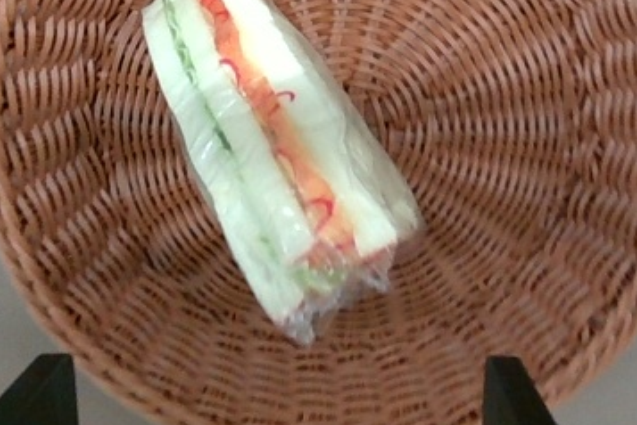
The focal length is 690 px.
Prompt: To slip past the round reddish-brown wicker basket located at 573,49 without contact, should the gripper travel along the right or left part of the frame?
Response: left

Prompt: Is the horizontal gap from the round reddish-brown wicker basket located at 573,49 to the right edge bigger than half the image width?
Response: no

